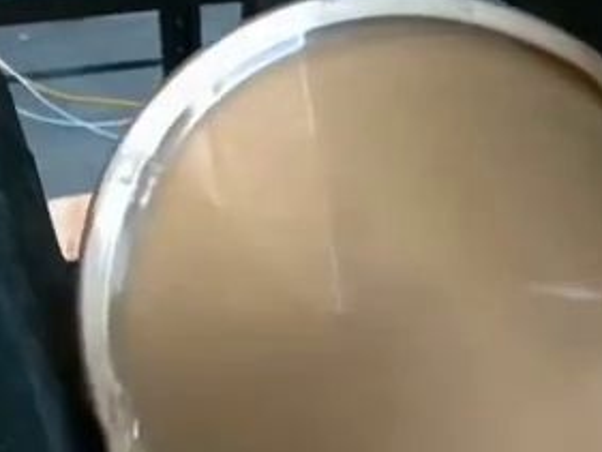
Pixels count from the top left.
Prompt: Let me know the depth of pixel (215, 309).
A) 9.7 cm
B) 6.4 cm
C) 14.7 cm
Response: B

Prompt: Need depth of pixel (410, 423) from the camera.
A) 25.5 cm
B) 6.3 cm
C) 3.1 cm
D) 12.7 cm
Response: B

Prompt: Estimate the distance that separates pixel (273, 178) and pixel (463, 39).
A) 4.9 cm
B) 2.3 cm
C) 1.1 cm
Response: B

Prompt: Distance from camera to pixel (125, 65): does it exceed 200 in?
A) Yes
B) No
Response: B

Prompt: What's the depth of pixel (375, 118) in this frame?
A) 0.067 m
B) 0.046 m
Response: A

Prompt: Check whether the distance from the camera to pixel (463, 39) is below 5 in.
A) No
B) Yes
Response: B

